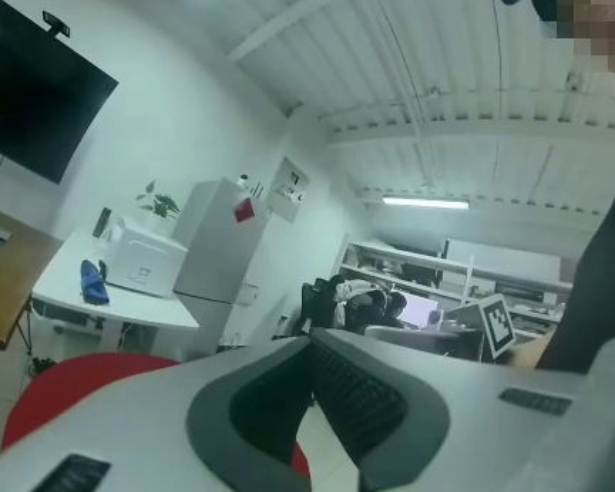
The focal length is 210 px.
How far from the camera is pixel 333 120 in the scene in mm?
2341

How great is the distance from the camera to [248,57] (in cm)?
169.6

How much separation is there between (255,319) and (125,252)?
1801 millimetres

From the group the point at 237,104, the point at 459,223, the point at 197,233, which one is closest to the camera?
the point at 197,233

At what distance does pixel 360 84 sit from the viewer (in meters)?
1.696

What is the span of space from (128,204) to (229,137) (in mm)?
1077

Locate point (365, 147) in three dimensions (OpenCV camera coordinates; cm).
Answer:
(77.5, -132.0, 263.1)

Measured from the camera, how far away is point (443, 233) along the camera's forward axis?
11.001 ft

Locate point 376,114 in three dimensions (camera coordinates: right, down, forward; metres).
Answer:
(0.750, -1.416, 2.003)

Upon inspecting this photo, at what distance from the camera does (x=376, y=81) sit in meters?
1.596

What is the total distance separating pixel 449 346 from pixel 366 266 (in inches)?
147.93

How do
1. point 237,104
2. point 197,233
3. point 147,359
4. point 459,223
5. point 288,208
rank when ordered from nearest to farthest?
point 147,359, point 197,233, point 237,104, point 288,208, point 459,223

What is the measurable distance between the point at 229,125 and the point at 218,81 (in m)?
0.449

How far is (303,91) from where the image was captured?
6.619 ft

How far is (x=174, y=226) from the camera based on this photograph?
163.3cm

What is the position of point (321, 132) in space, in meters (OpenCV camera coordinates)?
(0.173, -1.451, 2.520)

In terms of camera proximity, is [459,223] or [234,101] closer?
[234,101]

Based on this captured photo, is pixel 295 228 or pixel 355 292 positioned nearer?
pixel 355 292

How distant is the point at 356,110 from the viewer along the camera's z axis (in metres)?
2.011

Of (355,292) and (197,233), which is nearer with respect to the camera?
(197,233)

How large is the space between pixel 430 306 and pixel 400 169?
1.904 metres

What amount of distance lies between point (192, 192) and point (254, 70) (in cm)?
148.3

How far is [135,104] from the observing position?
1.183 meters
